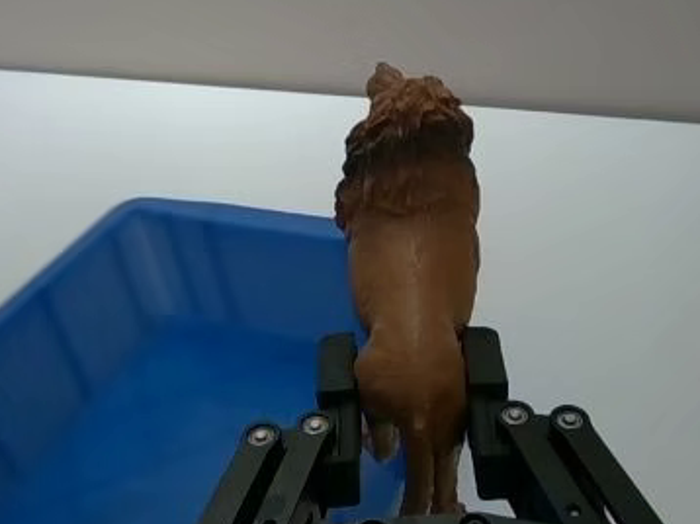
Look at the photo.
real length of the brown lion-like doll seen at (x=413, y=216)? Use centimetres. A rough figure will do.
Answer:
Approximately 8 centimetres.
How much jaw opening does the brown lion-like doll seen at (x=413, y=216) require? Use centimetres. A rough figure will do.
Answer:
Approximately 3 centimetres.
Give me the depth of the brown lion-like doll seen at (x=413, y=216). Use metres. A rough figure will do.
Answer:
Approximately 0.17 metres.
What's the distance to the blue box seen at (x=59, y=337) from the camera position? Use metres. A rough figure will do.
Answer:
Approximately 0.34 metres.
